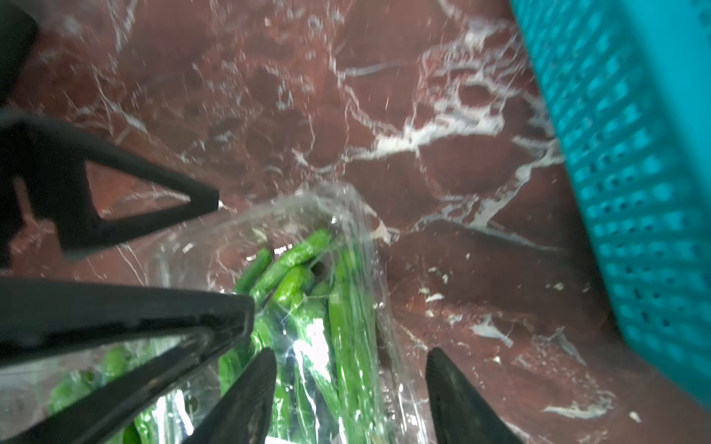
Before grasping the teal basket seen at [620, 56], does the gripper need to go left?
no
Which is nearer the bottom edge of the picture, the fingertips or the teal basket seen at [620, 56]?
The fingertips are nearer the bottom of the picture than the teal basket seen at [620, 56].
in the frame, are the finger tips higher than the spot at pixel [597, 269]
No.
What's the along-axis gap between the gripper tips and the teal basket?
I'd say 2 inches.
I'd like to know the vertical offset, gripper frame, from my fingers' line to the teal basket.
Go 4 inches up.
